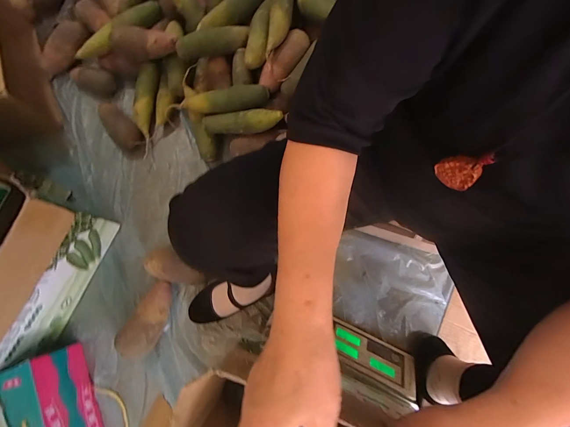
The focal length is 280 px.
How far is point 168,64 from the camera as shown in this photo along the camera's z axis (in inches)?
29.67

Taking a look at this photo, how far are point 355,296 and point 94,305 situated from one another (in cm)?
64.8

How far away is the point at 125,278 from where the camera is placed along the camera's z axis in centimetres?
74.5

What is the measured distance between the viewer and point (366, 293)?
2.301 ft

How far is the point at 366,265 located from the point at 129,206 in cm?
63.2

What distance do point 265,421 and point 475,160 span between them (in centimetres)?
25.5

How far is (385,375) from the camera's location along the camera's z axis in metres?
0.60

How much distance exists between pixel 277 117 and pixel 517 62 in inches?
21.45

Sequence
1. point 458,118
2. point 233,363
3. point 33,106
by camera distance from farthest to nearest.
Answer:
1. point 33,106
2. point 233,363
3. point 458,118

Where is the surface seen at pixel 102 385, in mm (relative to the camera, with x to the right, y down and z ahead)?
(-423, 398, 660)

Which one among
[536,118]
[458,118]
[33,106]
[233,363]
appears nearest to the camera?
[536,118]

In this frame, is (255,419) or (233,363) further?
(233,363)

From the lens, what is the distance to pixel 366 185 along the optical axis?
15.09 inches

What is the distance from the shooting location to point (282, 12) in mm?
655

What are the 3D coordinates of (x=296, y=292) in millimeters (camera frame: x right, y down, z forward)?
(9, 59, 214)

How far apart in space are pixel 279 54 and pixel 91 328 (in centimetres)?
80.6

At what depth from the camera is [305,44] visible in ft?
2.27

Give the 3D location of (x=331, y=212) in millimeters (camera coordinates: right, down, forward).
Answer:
(40, -1, 244)

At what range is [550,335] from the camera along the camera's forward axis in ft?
0.92

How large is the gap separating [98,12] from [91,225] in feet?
2.03

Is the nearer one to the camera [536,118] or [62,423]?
[536,118]

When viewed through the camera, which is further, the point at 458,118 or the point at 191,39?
the point at 191,39

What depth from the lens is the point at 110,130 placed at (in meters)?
0.74
